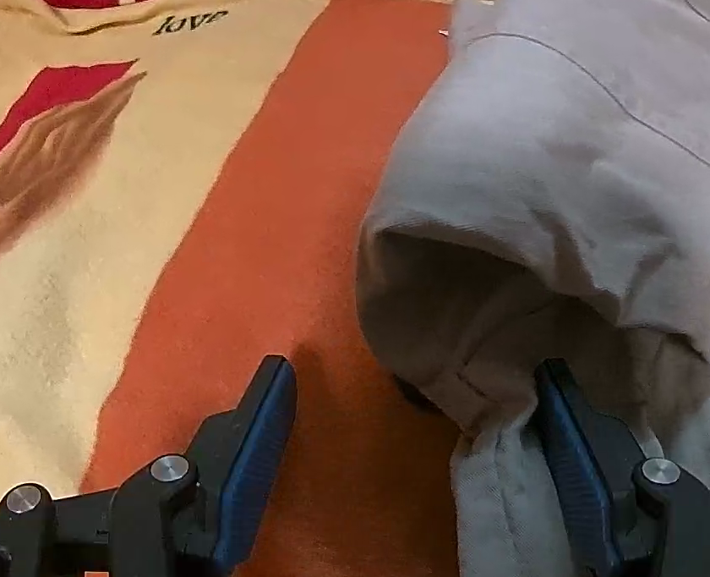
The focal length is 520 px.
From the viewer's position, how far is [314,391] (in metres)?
0.137

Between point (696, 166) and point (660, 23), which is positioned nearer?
point (696, 166)

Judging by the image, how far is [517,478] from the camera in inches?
4.01

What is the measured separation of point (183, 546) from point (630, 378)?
0.333 feet

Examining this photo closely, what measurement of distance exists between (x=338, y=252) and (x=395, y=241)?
2.51 inches

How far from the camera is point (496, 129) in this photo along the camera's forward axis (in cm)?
9.8

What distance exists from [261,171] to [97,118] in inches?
3.57

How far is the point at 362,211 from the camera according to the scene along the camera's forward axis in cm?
17.0

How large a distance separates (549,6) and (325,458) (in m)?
0.136

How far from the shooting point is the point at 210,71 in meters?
0.220

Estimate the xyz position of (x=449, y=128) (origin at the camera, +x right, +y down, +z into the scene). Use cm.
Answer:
(1.9, -3.3, 10.1)

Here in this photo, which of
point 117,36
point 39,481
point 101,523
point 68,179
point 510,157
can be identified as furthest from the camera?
point 117,36

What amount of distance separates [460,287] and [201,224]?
10.0 centimetres

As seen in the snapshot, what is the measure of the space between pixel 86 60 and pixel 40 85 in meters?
0.034

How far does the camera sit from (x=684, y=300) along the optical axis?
0.102m

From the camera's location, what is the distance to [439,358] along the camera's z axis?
11.3cm

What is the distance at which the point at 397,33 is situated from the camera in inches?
9.44

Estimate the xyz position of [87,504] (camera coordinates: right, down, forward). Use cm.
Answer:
(-4.8, 3.8, 7.7)

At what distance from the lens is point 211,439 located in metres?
0.093

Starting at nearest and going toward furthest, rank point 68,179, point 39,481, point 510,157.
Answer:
point 510,157
point 39,481
point 68,179

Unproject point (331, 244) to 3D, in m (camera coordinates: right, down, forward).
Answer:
(-0.007, -0.014, 0.163)

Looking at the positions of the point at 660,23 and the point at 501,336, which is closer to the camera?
the point at 501,336

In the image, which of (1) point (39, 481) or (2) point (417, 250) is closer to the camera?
(2) point (417, 250)
